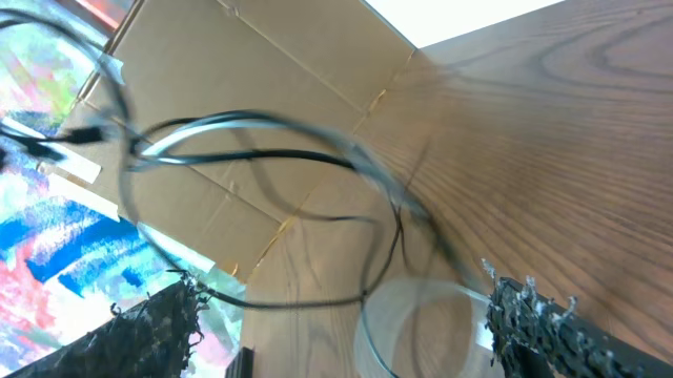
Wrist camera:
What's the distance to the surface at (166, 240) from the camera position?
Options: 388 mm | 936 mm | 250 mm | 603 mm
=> 936 mm
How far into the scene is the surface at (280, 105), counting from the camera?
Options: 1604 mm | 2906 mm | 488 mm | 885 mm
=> 885 mm
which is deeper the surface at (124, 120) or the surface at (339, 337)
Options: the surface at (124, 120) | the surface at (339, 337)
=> the surface at (124, 120)
